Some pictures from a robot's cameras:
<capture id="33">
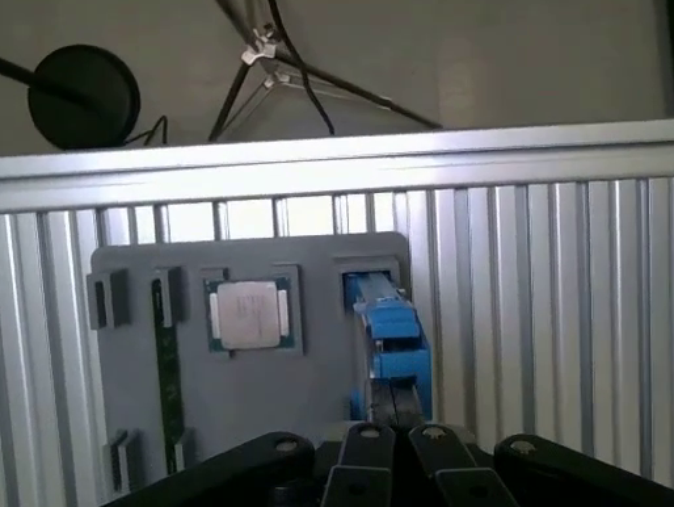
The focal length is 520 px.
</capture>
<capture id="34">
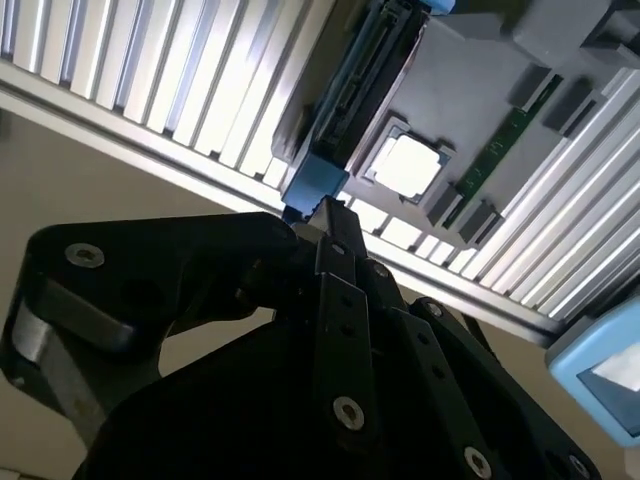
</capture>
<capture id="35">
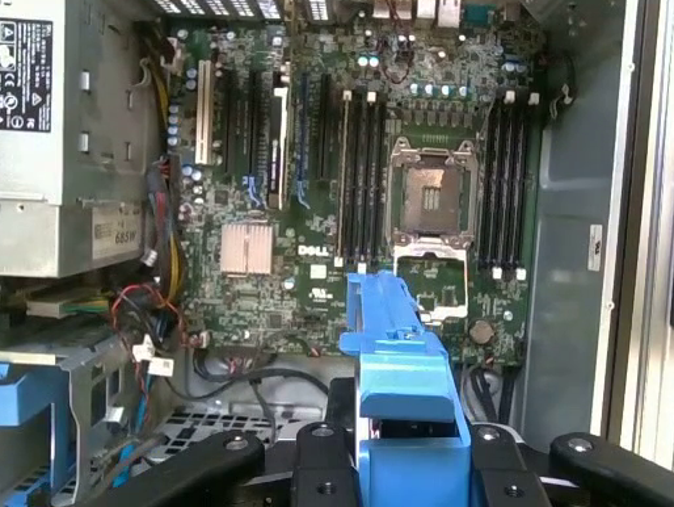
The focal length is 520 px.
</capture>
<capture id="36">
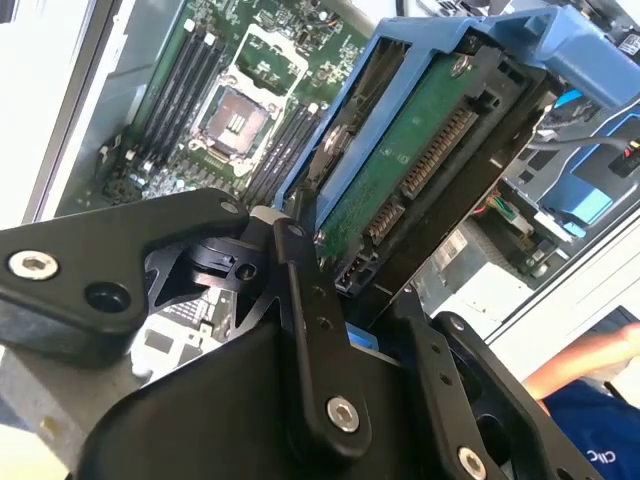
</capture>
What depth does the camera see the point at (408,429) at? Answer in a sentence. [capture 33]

It's 5.2 in away.

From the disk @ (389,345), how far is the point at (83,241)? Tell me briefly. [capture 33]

approx 9.8 in

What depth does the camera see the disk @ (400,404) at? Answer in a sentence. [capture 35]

That's 4.3 in.

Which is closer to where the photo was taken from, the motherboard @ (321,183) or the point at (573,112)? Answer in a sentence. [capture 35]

The point at (573,112) is the nearer one.

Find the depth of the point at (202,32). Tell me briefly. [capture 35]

17.5 in, roughly.

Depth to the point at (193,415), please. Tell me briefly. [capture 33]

Looks like 13.6 in.

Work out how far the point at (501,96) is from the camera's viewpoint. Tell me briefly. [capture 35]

Maybe 17.2 in.

